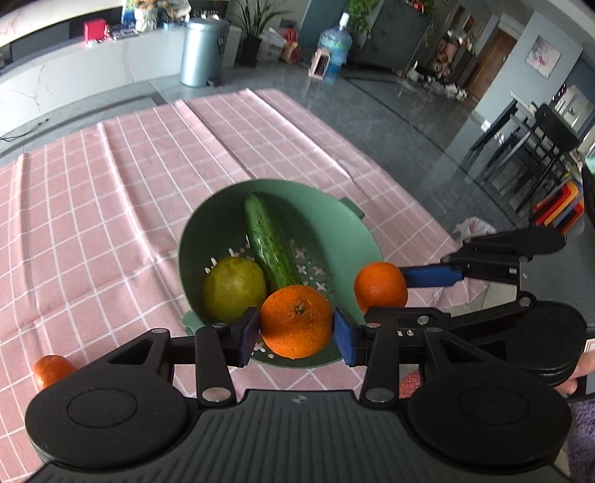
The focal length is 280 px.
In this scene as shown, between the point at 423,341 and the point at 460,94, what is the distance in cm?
545.2

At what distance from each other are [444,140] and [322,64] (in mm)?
1193

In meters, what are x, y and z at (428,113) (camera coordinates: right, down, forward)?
(1.300, -1.358, 2.339)

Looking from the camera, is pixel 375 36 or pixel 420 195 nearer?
pixel 420 195

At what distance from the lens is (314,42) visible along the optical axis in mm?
2103

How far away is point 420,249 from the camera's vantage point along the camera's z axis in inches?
16.61

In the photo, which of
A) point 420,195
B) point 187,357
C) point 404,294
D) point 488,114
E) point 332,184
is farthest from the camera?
point 488,114

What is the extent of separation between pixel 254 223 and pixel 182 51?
164.2 centimetres

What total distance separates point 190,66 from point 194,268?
151.5 cm

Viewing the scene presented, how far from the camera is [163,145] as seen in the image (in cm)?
38.9

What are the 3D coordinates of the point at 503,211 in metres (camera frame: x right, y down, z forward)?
(1.535, -0.278, 1.666)

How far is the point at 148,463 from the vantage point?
3.5 cm

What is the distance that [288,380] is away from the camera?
25.4 cm

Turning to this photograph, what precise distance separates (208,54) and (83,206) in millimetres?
1349

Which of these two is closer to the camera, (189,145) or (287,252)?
(287,252)

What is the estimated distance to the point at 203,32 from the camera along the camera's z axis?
3.456ft

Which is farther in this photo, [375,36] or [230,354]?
[375,36]

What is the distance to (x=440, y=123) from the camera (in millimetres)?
2283

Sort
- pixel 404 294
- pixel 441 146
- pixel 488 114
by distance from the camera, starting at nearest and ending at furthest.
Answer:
pixel 404 294
pixel 441 146
pixel 488 114

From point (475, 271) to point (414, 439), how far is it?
0.162 meters

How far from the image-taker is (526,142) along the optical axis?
5.080 ft

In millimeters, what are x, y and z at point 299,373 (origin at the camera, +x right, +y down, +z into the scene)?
(1, 127, 261)

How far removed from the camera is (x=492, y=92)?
2.869m
